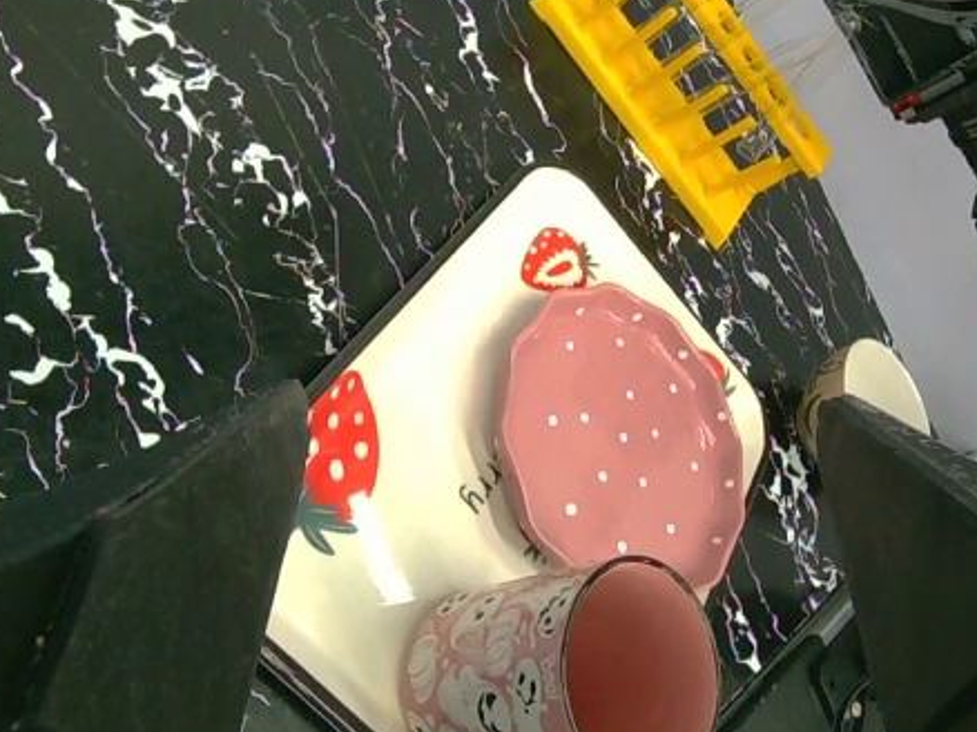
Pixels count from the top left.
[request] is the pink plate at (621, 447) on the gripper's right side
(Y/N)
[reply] Y
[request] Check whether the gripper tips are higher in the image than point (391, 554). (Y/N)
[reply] Y
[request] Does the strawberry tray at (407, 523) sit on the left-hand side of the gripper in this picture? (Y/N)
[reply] Y
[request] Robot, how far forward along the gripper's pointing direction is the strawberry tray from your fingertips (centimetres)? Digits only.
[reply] 10.8
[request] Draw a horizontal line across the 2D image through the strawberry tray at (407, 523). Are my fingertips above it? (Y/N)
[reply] Y
